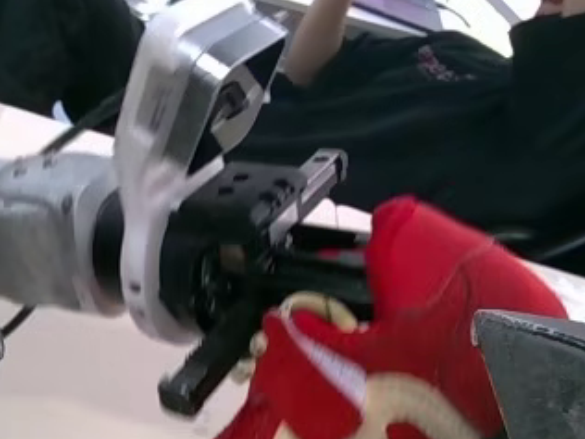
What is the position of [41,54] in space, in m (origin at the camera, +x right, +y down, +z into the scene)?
(-0.355, -0.234, 1.009)

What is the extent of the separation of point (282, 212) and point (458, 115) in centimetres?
78.9

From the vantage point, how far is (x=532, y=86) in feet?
3.114

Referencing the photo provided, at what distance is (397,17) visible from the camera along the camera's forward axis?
54.95 inches

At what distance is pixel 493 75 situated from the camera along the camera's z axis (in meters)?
1.020

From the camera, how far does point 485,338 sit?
0.355 ft

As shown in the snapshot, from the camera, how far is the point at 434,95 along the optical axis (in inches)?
39.70

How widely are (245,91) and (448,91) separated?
0.813 m

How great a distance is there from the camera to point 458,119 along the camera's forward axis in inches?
38.69

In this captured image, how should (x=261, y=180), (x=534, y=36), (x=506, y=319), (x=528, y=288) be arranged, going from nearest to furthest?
(x=506, y=319)
(x=528, y=288)
(x=261, y=180)
(x=534, y=36)

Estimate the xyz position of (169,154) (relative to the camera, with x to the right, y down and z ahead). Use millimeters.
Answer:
(-38, -20, 222)

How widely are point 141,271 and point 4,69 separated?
0.841 m

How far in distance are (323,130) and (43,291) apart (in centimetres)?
78.3

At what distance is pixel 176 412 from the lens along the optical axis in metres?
0.209

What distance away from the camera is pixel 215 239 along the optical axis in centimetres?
22.6

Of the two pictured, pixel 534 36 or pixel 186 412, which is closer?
pixel 186 412

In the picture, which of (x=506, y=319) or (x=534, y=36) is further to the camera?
(x=534, y=36)

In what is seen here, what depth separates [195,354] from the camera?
0.217 metres

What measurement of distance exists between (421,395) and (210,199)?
0.314 feet

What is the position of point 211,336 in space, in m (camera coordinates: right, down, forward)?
(-0.026, 0.036, 0.224)

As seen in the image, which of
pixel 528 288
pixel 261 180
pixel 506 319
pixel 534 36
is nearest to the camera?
pixel 506 319

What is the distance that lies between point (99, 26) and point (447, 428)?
3.277 feet

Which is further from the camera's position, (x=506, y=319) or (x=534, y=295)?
(x=534, y=295)
